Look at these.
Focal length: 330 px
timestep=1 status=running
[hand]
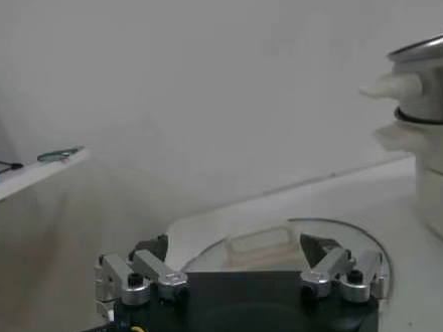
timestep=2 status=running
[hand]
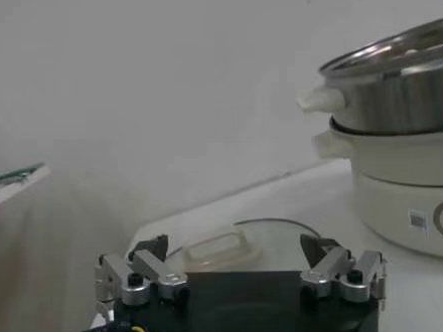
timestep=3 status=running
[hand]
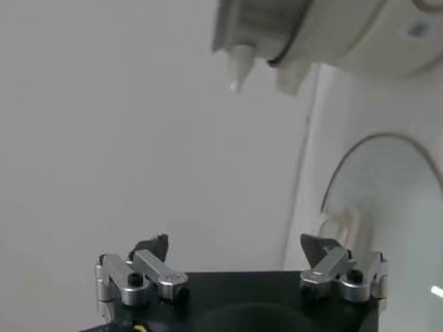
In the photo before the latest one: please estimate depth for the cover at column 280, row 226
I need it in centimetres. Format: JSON {"estimate_cm": 53.3}
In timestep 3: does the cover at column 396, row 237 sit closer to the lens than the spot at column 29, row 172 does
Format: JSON {"estimate": true}
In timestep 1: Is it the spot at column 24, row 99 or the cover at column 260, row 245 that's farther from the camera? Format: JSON {"estimate": "spot at column 24, row 99"}
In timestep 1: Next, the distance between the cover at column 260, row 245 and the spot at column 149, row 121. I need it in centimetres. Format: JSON {"estimate_cm": 40.4}
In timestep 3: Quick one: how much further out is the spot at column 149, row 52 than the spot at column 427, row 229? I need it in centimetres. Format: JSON {"estimate_cm": 33.3}
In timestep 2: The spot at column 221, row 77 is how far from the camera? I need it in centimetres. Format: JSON {"estimate_cm": 68.0}
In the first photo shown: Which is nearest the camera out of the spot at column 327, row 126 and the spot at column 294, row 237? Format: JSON {"estimate": "spot at column 294, row 237"}
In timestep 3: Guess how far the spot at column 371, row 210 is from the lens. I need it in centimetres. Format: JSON {"estimate_cm": 39.6}
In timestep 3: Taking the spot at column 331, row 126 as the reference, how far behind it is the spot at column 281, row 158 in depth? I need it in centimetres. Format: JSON {"estimate_cm": 12.8}
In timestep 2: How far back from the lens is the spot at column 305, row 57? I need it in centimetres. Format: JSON {"estimate_cm": 66.9}
